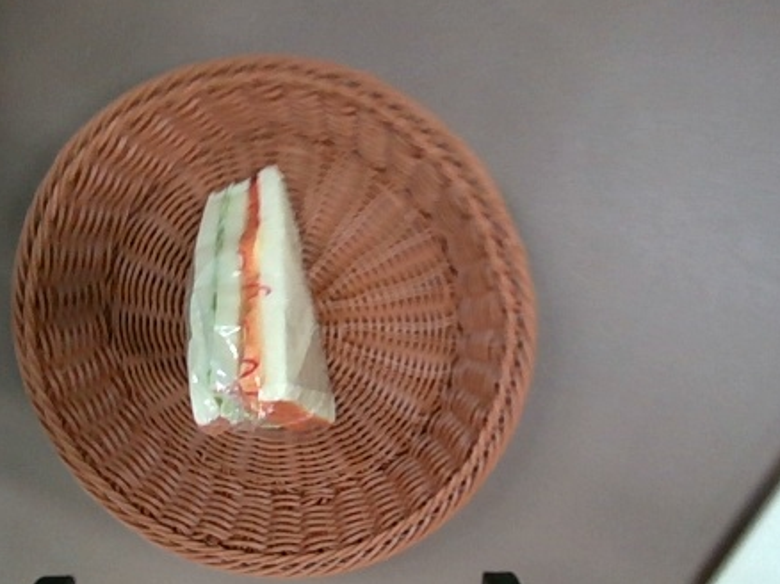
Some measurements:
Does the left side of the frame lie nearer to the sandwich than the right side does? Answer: yes
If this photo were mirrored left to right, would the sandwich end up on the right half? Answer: yes
